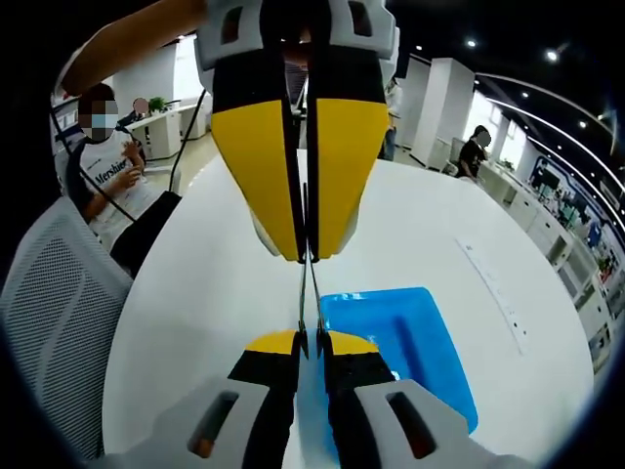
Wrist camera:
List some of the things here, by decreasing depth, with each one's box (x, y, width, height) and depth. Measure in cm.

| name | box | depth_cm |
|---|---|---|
| white cabinet | [179, 105, 27, 35] | 312.4 |
| white cabinet | [127, 111, 54, 49] | 230.3 |
| blue plastic tray | [321, 287, 158, 145] | 20.2 |

